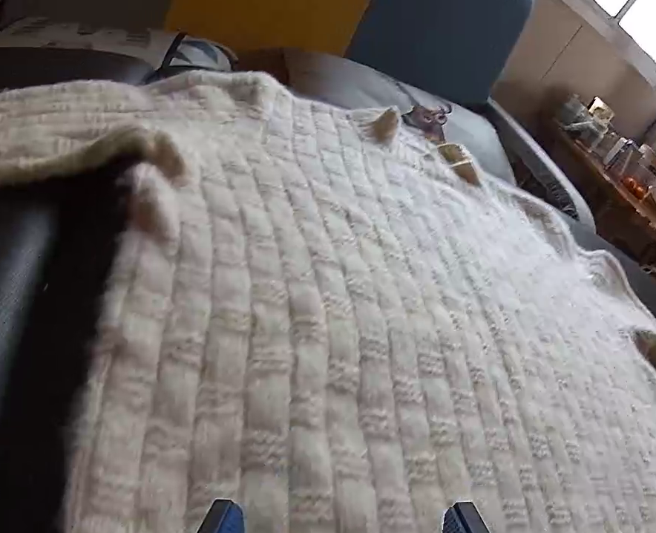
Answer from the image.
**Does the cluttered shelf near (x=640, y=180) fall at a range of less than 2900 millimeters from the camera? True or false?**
True

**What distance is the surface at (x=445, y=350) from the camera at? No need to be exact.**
222 millimeters

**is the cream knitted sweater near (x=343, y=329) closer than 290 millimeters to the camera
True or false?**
True

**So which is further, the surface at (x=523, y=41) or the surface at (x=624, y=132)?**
The surface at (x=624, y=132)

